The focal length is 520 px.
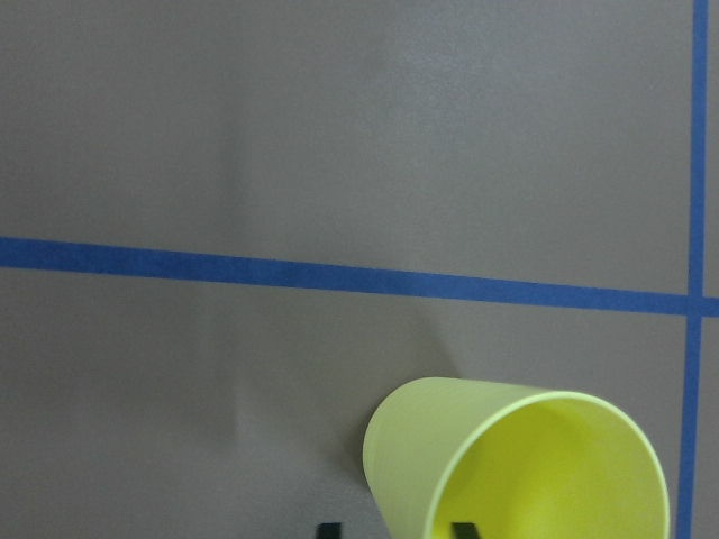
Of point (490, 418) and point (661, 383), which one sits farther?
point (661, 383)

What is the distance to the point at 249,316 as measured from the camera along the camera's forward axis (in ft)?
0.64

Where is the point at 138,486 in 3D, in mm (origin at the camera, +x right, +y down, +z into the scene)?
(-77, 75, 182)

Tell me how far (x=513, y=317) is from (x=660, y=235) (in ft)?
0.31

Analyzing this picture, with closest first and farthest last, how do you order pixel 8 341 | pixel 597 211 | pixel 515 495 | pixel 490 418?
pixel 490 418, pixel 8 341, pixel 515 495, pixel 597 211

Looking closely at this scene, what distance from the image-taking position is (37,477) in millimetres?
173

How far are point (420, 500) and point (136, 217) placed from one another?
0.435 feet

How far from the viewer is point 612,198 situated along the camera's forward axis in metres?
0.25

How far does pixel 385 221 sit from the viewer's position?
212mm

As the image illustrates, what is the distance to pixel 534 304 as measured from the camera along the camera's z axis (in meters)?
0.23

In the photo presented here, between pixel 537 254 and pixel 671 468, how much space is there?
5.13 inches

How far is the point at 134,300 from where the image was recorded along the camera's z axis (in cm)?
18.3

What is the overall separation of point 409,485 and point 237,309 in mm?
89

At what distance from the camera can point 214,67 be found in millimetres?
194

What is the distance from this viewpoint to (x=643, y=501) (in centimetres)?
15.6

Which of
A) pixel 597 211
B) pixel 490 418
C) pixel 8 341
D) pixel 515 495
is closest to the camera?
pixel 490 418

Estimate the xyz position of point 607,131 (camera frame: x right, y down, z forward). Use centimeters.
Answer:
(11.7, -6.7, 24.7)

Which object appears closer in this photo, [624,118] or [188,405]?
[188,405]

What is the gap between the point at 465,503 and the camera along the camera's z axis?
205 mm

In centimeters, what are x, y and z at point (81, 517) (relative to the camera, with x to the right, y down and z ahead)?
(-9.5, 8.3, 17.6)

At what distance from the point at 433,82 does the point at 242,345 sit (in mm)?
133

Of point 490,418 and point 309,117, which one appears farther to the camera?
point 309,117

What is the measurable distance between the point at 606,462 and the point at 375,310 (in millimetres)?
95
